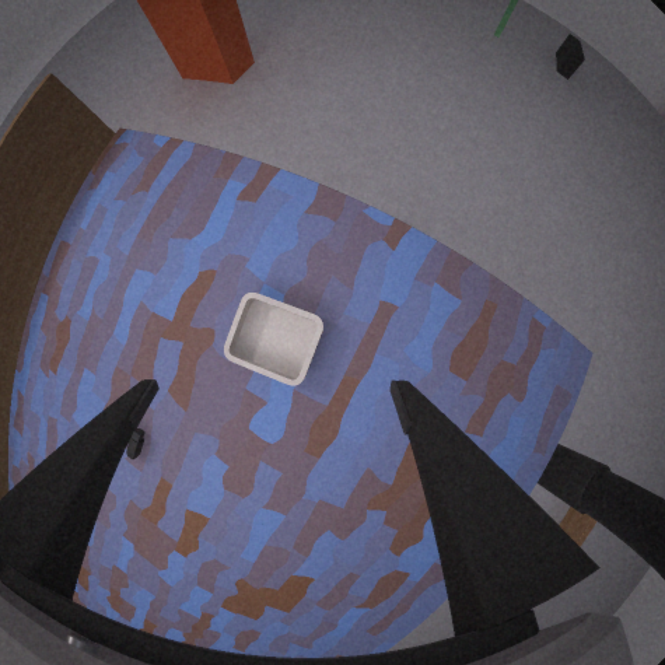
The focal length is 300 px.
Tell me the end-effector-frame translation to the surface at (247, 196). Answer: Shift 2.4 inches left, 2.0 inches up and 11.6 inches forward.
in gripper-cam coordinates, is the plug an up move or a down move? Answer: It's down.
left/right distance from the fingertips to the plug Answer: Something like 8.3 inches left.
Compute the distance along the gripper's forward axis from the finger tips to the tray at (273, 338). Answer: Looks like 7.9 inches.
